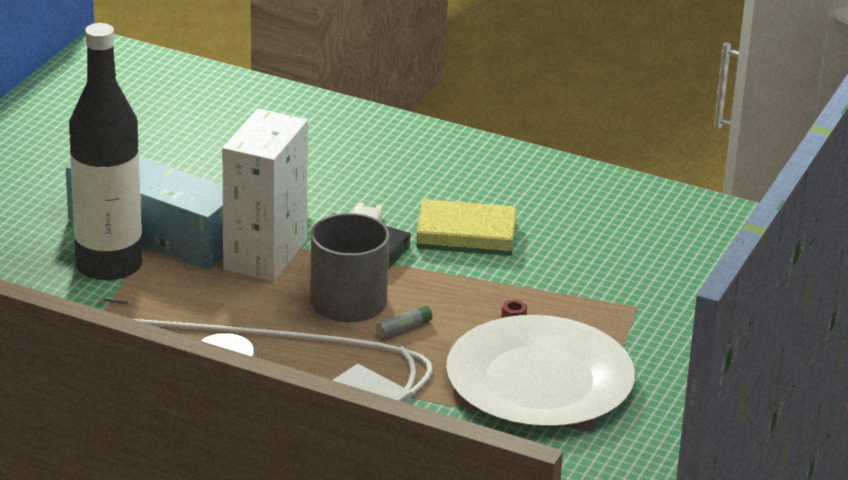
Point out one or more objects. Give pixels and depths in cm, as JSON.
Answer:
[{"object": "mug", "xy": [349, 267], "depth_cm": 276.5}]

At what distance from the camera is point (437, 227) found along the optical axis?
2.932 meters

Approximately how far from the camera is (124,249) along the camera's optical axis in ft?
9.332

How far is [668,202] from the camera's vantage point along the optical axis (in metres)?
3.043

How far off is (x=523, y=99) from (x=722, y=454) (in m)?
2.186

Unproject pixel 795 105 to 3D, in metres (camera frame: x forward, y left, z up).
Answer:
(3.750, -0.553, 0.200)

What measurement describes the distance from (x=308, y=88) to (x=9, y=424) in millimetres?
1033

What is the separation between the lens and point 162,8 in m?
4.734

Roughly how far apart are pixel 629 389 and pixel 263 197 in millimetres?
465

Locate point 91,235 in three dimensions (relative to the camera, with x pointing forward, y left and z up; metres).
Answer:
(2.829, 0.373, 0.005)

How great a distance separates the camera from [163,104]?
3.201 m

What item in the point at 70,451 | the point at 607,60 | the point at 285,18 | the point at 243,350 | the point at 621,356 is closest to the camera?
the point at 70,451

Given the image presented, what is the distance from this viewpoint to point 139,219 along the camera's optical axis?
2.850m

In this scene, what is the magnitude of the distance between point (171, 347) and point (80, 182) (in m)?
0.664

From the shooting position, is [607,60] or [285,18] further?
[607,60]

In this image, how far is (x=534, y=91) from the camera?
451.4 centimetres

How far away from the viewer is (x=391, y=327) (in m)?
2.774

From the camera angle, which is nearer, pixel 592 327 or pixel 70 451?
pixel 70 451
